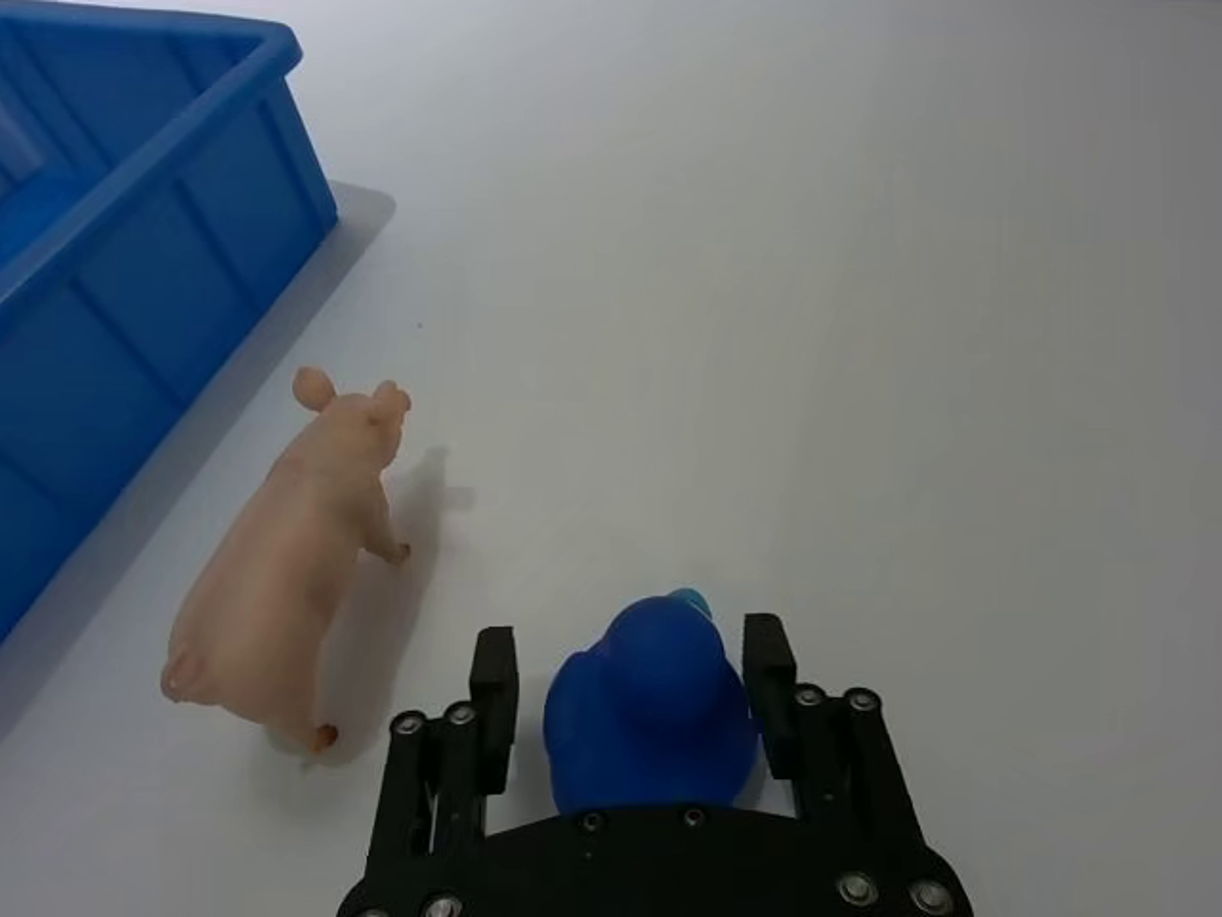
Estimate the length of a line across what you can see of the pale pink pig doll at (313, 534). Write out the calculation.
Actual size ≈ 8.4 cm
Opposite edges: (239, 717), (373, 390)
Size in pixels = √((373 − 239)² + (717 − 390)²) = 353 px
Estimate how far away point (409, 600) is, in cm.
20.6
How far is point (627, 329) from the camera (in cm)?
26.2
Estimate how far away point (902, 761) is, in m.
0.17
